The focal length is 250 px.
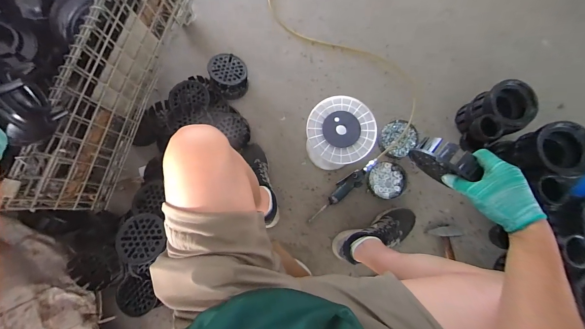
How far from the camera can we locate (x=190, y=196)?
1.339ft

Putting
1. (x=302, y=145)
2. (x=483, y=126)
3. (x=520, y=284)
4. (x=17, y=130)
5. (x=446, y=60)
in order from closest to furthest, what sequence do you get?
(x=520, y=284) < (x=17, y=130) < (x=483, y=126) < (x=302, y=145) < (x=446, y=60)

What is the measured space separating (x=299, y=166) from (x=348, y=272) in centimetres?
38.9

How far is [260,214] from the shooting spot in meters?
0.52

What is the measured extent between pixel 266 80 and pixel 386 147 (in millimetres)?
507

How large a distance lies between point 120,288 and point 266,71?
875 mm

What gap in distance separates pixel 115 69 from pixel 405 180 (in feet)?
3.02

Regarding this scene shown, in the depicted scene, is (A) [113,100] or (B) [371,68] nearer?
(A) [113,100]

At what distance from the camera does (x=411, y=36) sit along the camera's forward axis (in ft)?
2.99

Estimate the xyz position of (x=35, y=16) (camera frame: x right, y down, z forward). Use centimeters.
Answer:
(-55.8, -32.2, 55.4)

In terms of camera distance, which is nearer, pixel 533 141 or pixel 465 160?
pixel 465 160

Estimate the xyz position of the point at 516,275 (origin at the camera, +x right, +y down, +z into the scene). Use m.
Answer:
(0.328, 0.162, 0.373)

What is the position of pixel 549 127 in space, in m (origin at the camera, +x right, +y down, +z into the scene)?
(0.631, -0.091, 0.626)

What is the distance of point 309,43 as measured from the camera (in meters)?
0.97

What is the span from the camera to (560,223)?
0.65 m

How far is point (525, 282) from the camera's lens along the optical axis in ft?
1.19

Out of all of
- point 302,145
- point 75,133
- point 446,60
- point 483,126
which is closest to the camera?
point 75,133

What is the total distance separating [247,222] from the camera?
0.47m

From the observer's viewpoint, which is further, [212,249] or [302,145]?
[302,145]

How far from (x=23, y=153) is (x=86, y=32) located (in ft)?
0.93

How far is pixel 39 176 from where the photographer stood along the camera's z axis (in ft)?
1.78

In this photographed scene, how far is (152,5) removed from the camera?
729 millimetres

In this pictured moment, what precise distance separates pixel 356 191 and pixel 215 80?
62.1 cm
